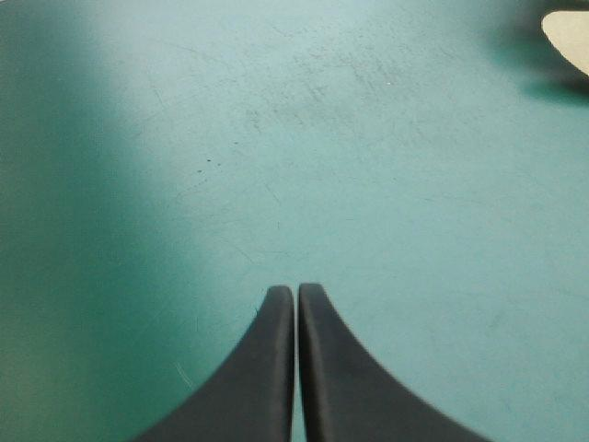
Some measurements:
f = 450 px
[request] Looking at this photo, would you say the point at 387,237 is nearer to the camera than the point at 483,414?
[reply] No.
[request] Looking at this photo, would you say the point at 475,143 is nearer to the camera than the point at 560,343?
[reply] No.
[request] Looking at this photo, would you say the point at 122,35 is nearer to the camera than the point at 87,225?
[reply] No.
